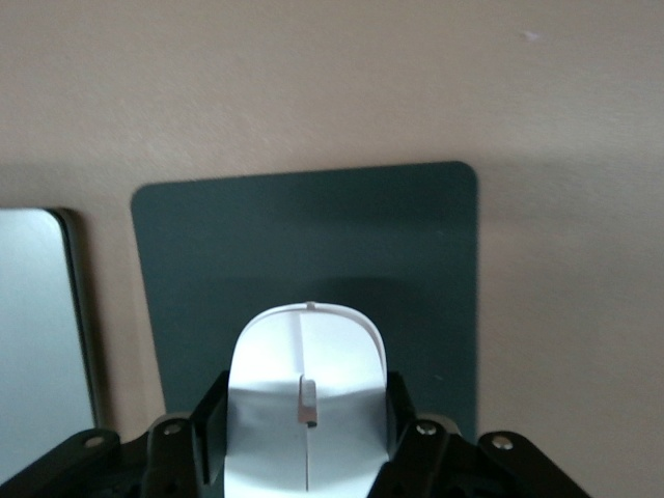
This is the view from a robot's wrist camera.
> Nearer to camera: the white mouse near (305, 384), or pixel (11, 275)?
Closer: the white mouse near (305, 384)
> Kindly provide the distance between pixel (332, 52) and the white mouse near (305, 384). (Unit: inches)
Estimated: 5.5 inches.
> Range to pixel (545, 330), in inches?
Around 7.9 inches.
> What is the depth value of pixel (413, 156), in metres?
About 0.185 metres from the camera.
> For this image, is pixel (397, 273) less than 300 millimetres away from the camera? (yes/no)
yes
